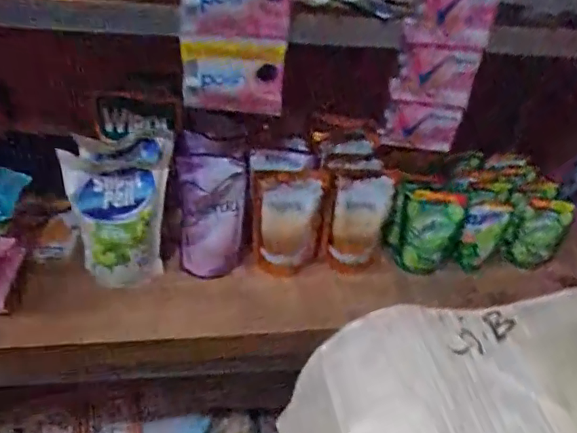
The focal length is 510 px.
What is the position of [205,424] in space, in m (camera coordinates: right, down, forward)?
(-0.179, 0.449, 1.110)

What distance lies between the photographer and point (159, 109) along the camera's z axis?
2.859 feet

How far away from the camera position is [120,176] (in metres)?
0.729

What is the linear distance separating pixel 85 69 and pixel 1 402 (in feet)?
2.319

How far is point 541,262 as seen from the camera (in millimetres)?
910

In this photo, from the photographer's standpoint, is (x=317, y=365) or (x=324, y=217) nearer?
(x=317, y=365)

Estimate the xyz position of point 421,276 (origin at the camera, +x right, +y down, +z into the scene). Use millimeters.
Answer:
(233, 105, 904)

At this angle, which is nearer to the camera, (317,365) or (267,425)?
(317,365)

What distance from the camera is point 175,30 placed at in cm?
64.9

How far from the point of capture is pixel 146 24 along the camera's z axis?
636mm

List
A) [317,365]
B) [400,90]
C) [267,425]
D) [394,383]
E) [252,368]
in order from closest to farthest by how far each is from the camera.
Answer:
1. [394,383]
2. [317,365]
3. [400,90]
4. [252,368]
5. [267,425]

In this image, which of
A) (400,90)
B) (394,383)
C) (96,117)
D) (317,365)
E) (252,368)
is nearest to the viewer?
(394,383)

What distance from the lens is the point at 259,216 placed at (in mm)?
816

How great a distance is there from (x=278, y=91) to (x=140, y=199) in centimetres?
24.9

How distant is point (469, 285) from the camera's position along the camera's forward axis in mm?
912

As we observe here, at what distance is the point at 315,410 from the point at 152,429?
0.622 meters

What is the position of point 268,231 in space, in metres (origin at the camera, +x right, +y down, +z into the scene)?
(-0.032, 0.024, 0.835)

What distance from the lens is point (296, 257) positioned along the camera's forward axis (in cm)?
86.6

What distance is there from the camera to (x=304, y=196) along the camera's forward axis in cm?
80.7

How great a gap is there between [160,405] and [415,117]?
81.0cm

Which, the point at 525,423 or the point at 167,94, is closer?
the point at 525,423

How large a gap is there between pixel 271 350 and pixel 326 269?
179mm

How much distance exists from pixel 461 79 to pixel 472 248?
322 mm
